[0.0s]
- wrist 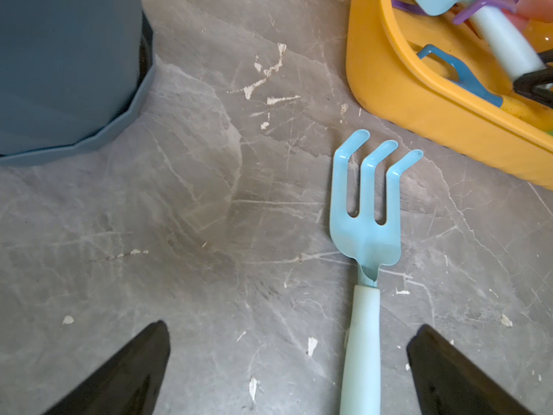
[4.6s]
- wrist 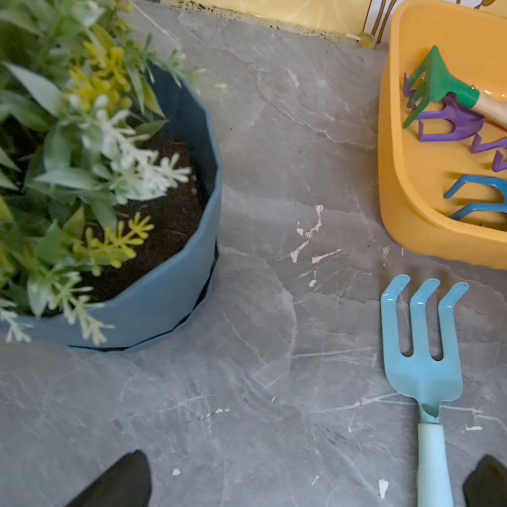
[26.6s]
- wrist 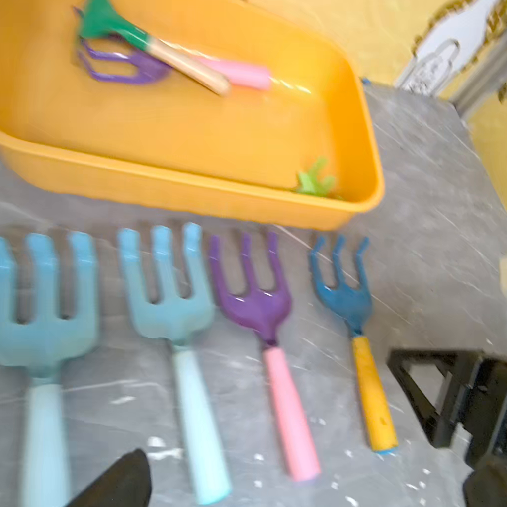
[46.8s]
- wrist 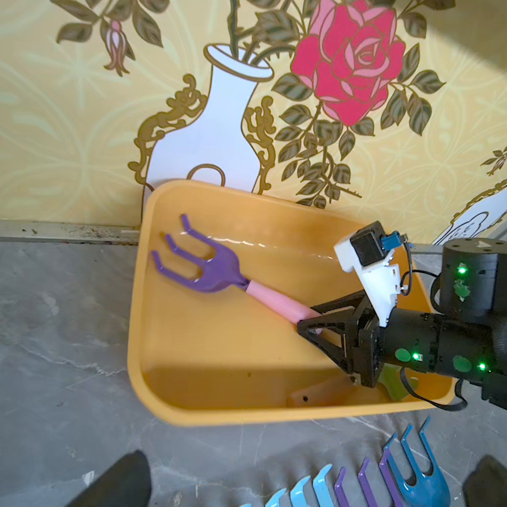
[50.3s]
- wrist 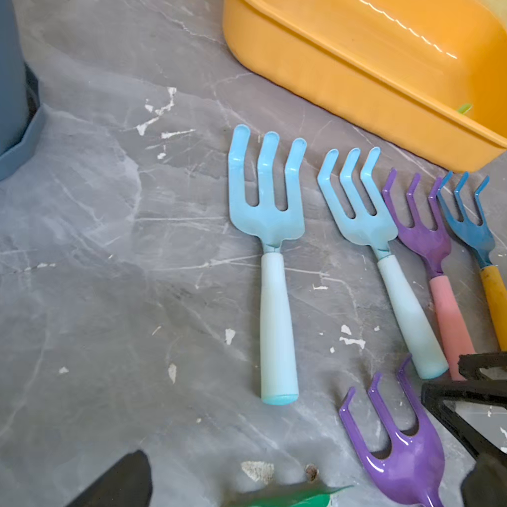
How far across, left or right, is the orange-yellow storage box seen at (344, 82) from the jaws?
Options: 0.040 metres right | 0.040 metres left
0.040 metres right
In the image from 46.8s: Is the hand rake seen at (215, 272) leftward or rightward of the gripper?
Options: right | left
left
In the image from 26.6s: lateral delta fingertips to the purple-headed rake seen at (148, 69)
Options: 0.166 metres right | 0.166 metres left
0.166 metres left
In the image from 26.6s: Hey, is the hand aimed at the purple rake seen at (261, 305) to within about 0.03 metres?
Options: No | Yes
No
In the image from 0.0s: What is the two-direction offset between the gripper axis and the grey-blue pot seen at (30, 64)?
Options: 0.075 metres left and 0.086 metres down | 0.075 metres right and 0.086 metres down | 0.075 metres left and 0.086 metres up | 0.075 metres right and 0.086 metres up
0.075 metres left and 0.086 metres up
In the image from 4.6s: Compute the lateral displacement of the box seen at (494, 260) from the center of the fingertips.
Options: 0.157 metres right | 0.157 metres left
0.157 metres right
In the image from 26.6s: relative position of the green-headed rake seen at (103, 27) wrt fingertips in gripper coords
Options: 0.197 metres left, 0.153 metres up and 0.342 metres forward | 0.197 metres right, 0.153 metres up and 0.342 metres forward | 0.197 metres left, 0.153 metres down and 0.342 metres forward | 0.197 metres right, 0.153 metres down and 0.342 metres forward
0.197 metres left, 0.153 metres up and 0.342 metres forward
